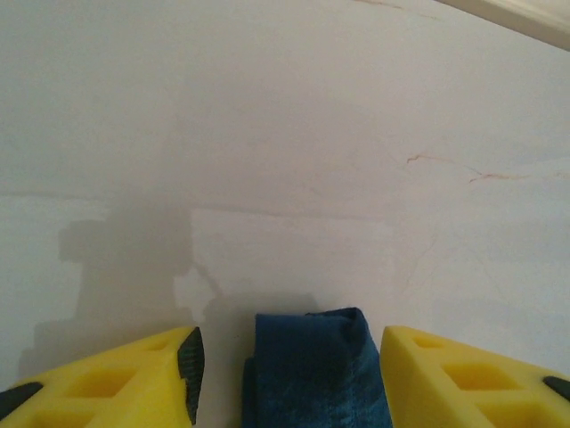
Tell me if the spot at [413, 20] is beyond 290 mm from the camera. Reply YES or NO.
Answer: NO
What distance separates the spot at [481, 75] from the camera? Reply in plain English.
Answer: 146 mm or so.
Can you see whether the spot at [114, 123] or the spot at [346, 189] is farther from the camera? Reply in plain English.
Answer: The spot at [346, 189] is farther.
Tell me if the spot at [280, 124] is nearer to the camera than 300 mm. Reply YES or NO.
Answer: YES
